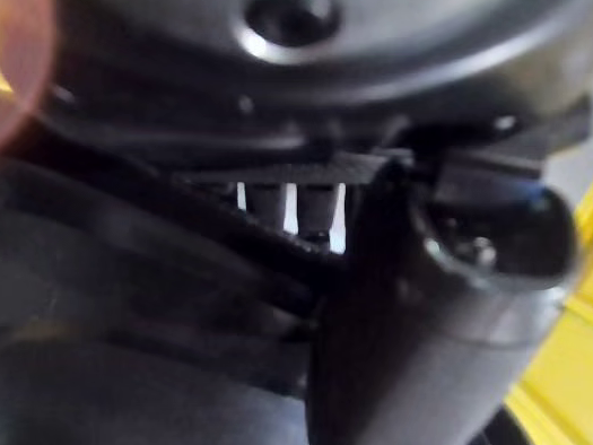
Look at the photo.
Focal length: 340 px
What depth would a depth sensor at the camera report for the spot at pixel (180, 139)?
about 6.3 cm
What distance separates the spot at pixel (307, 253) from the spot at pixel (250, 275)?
about 1.5 cm
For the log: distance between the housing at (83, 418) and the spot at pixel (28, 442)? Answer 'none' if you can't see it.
about 1.4 cm
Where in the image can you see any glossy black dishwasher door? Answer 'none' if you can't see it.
none
